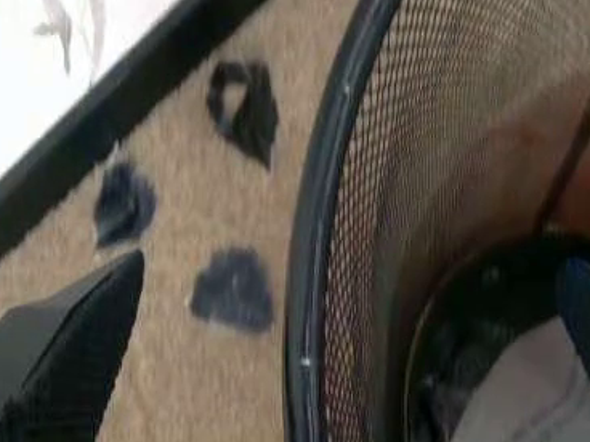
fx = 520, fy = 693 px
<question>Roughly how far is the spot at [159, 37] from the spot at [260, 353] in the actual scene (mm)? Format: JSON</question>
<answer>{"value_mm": 192}</answer>
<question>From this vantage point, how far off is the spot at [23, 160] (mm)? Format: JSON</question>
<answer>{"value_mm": 390}</answer>
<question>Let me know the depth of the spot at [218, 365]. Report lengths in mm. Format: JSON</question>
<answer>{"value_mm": 378}</answer>
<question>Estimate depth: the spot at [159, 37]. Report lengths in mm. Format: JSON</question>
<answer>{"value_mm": 398}</answer>
